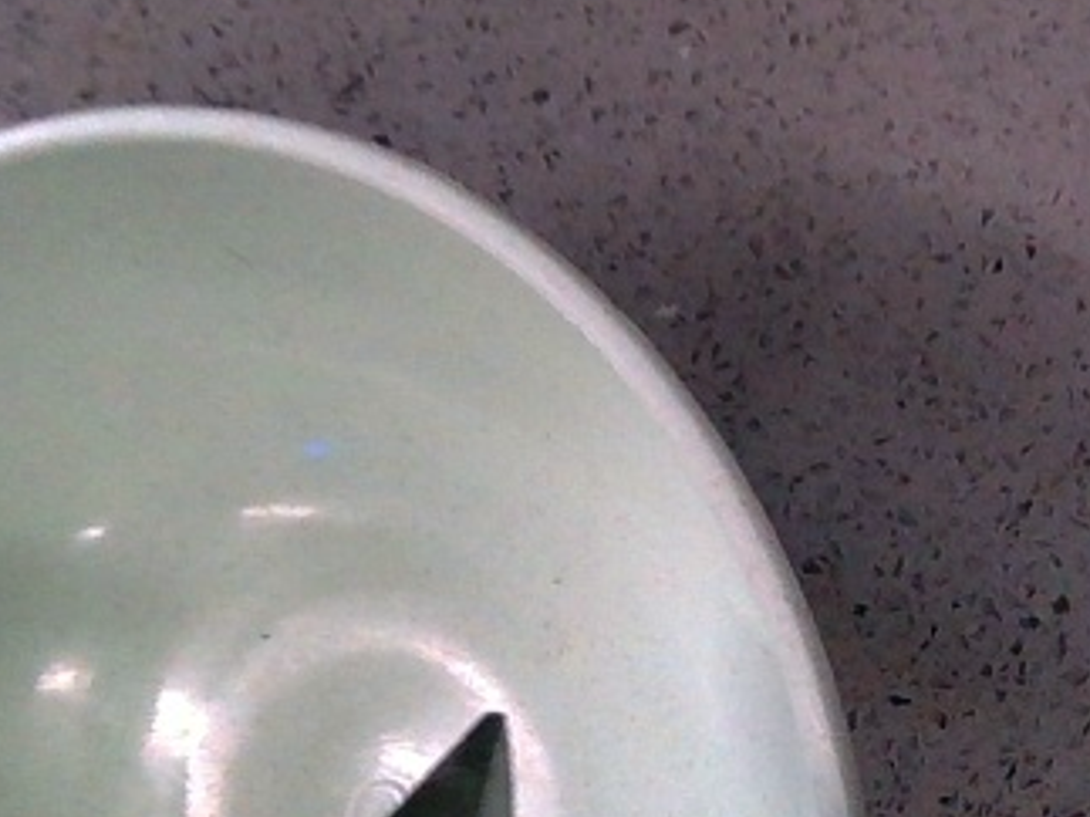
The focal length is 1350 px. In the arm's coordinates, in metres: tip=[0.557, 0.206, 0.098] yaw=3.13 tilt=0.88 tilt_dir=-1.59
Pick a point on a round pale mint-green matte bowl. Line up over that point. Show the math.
Round pale mint-green matte bowl: at (116, 497)
Going straight down, the gripper lands at: (789, 748)
Error right in the image ≈ -0.077 m
Error up in the image ≈ 0.036 m
Image right, in the arm's axes = (cos(yaw), sin(yaw)) = (cos(3.13), sin(3.13)) = (-1.000, 0.012)
Image up, in the arm's axes = (-sin(yaw), cos(yaw)) = (-0.012, -1.000)
Move = error right × image right + error up × image up = -0.077 × (-1.000, 0.012) + 0.036 × (-0.012, -1.000) = (0.077, -0.037) m
Goal = tip + move = (0.557, 0.206) + (0.077, -0.037) = (0.634, 0.169) m
Length of the move = √(0.077² + (-0.037)²) = 0.085 m
Lined up already (within 0.02 m)? 0.085 ≥ 0.02, so no
